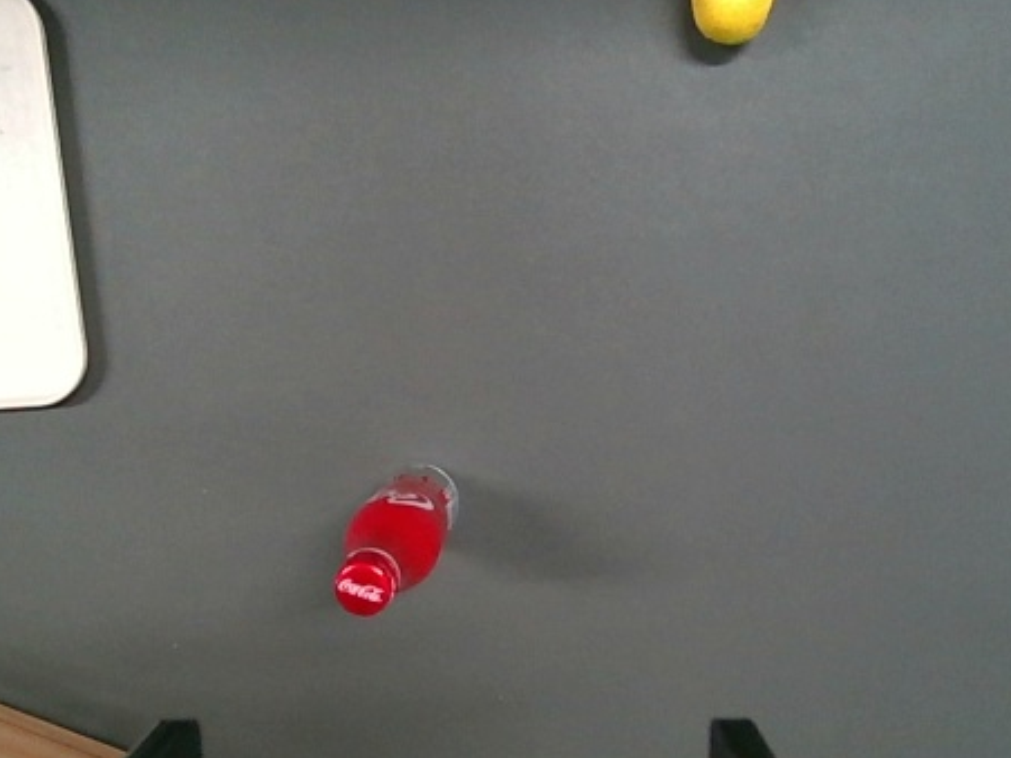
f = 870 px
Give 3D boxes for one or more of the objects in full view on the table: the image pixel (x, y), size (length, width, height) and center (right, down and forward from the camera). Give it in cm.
1. red coca-cola bottle: [397, 537]; [4.6, 4.0, 18.9]; [-5.6, 8.1, 48.6] cm

